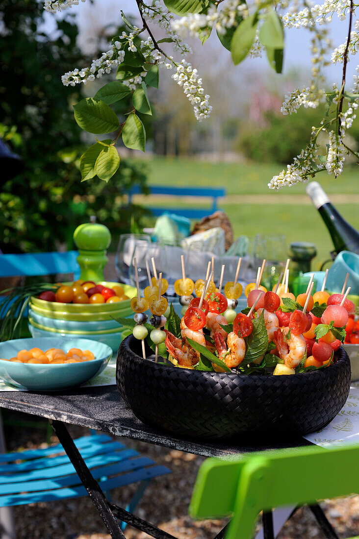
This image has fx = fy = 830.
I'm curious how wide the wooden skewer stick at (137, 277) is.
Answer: 0.3 cm.
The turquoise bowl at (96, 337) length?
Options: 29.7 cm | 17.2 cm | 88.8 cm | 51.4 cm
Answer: 17.2 cm
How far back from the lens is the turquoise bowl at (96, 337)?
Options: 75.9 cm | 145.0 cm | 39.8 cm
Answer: 145.0 cm
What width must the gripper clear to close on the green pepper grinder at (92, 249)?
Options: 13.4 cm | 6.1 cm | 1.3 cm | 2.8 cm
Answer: 6.1 cm
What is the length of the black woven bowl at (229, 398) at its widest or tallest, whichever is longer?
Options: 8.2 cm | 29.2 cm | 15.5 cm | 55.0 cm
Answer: 29.2 cm
